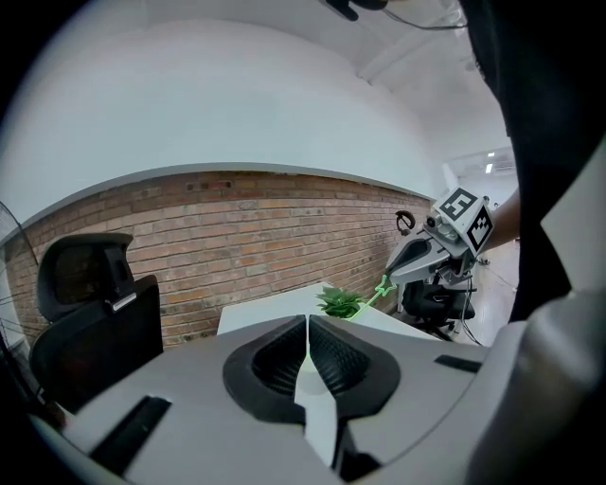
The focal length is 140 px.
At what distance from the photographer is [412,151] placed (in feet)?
4.74

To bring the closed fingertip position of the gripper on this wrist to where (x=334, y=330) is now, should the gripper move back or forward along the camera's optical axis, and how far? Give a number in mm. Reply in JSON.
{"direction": "back", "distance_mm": 26}

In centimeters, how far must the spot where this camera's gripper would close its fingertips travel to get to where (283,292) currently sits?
77.0

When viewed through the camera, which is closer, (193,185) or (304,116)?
(193,185)

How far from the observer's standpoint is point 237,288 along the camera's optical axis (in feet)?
2.31

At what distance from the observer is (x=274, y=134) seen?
633 millimetres

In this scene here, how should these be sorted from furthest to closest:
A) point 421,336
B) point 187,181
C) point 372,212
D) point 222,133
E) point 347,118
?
point 372,212 → point 347,118 → point 187,181 → point 222,133 → point 421,336

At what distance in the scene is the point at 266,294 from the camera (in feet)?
2.56

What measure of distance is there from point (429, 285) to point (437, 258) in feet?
4.62

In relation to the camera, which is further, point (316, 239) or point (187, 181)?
point (316, 239)

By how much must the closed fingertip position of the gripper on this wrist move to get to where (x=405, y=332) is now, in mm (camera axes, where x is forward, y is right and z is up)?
(247, 311, -230)

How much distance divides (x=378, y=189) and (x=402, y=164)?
0.50 meters

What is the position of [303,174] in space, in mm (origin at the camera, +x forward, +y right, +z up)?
(870, -13, 450)

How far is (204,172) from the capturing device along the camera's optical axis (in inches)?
23.65

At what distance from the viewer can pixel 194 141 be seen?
461mm

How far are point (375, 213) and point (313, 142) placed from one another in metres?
0.84

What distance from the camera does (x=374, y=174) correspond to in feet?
3.32

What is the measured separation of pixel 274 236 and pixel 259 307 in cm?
38.9

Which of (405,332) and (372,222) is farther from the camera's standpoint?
(372,222)

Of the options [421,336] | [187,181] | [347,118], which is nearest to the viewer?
[421,336]

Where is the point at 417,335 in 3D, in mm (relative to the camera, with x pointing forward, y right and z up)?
(328, 343, -283)

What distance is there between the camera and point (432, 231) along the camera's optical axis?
0.656ft

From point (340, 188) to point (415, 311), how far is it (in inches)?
44.92

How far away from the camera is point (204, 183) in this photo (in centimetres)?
60.7

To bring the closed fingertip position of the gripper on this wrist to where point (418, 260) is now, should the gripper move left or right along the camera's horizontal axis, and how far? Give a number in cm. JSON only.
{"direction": "right", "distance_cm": 17.1}

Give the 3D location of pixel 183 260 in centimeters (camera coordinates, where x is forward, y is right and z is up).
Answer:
(57.3, -59.8, -7.8)

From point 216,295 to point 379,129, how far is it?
186.0cm
